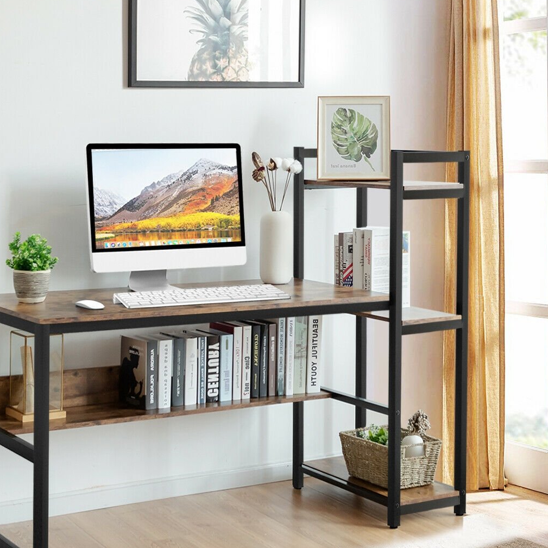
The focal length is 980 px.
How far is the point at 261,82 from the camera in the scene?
3.43 metres

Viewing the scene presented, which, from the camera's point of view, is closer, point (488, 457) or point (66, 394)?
point (66, 394)

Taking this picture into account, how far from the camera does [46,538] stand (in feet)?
8.45

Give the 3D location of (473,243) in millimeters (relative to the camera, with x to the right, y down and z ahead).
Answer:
(731, -111, 3603)

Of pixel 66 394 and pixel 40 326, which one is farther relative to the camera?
pixel 66 394

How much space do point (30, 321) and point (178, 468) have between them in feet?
3.47

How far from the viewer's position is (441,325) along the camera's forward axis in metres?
3.15

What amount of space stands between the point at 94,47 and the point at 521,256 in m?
1.71

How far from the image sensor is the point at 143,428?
332cm

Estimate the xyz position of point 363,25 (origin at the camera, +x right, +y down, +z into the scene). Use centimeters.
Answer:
(33, -92, 365)

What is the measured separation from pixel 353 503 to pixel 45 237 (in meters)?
1.35

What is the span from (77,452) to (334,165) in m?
1.27

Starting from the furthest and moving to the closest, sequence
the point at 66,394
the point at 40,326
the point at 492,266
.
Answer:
the point at 492,266, the point at 66,394, the point at 40,326

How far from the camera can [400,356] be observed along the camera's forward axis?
119 inches

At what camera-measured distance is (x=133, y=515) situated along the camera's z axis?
10.4 feet

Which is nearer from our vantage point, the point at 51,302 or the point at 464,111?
the point at 51,302

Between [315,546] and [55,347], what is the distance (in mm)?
976

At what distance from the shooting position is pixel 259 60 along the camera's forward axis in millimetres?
3416

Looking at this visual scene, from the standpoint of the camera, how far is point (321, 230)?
362 centimetres

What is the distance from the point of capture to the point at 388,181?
316 centimetres

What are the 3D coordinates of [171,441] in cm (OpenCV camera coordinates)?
(-35, 57, 338)

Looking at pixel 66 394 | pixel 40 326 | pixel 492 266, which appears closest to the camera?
pixel 40 326

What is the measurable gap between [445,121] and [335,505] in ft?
5.04
